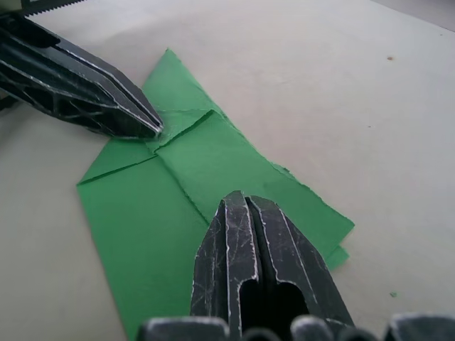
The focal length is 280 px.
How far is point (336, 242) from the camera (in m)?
0.100
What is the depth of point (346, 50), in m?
0.173
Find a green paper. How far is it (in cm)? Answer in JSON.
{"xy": [151, 195], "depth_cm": 11.4}
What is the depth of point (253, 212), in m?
0.078
